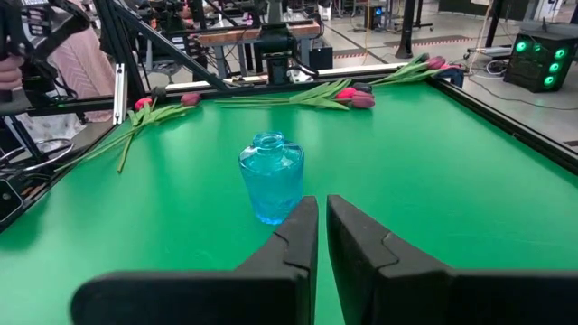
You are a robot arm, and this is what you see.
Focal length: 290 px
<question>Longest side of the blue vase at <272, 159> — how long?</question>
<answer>Roughly 10.3 centimetres.</answer>
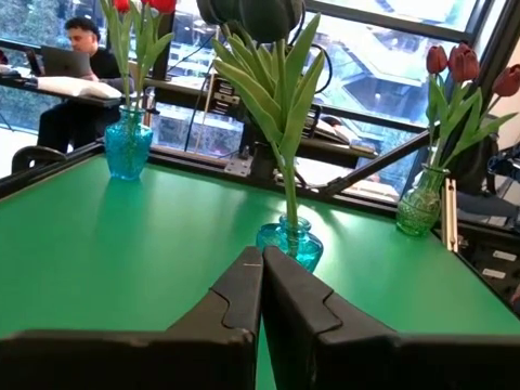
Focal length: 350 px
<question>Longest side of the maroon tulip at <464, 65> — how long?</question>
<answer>Roughly 5.7 centimetres.</answer>
